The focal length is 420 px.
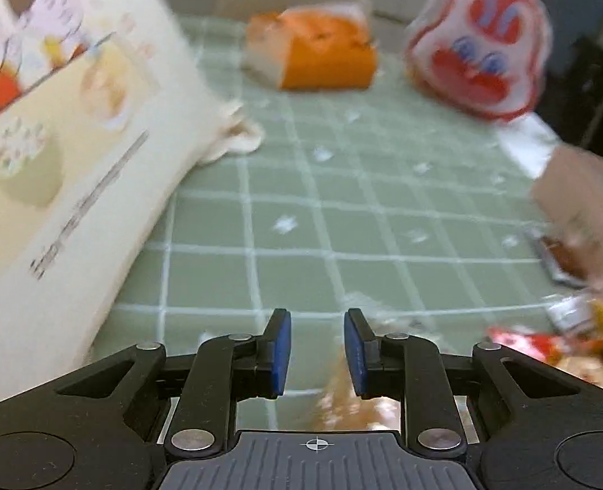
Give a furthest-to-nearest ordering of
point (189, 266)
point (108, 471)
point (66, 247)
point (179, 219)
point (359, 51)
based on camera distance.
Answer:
point (359, 51)
point (179, 219)
point (189, 266)
point (66, 247)
point (108, 471)

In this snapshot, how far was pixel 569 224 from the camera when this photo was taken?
0.343 meters

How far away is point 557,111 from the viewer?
1903 mm

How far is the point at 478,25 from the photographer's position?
47.9cm

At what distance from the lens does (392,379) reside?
3.83 inches

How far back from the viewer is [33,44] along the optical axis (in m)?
0.140

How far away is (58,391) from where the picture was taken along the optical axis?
0.232ft

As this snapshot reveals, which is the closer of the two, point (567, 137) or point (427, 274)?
point (427, 274)

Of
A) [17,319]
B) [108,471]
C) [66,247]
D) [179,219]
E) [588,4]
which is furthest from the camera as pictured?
[588,4]

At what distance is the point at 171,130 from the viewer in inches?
9.85

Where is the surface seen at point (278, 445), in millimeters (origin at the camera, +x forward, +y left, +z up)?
(61, 4, -32)

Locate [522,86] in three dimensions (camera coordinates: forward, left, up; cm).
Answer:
(50.7, -31.6, 22.3)

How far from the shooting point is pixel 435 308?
24.7 centimetres

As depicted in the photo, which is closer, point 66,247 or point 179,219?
point 66,247

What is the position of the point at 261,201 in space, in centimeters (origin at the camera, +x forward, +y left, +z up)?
(28.5, 2.7, 2.9)

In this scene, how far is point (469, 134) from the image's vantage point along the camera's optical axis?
0.491 metres

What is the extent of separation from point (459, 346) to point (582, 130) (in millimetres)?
2382

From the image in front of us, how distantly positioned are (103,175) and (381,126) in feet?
1.071

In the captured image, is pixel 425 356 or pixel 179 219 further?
pixel 179 219

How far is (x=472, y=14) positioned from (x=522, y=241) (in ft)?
1.139

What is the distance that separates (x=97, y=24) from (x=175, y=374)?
19.3cm

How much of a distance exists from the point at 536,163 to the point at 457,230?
26.3 cm

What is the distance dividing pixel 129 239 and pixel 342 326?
0.390 feet
